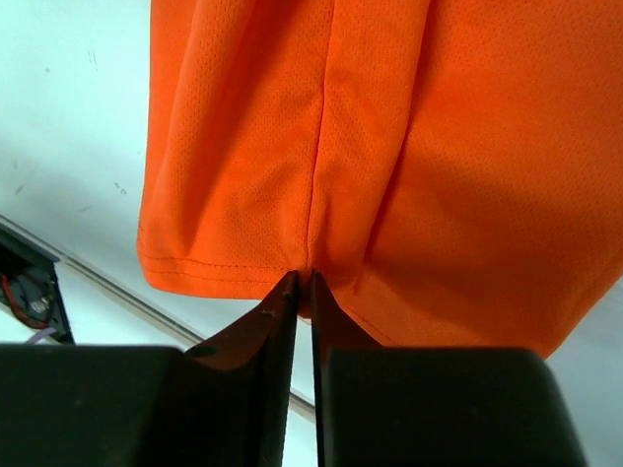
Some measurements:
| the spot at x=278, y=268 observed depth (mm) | 157 |
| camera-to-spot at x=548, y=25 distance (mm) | 99 |
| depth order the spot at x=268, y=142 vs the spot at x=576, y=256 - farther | spot at x=268, y=142 |
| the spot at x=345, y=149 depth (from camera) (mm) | 129 |
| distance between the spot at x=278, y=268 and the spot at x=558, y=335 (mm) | 103 |
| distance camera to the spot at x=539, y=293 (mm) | 126 |
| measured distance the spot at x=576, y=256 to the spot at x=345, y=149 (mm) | 80 |
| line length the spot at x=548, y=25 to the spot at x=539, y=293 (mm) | 80 |
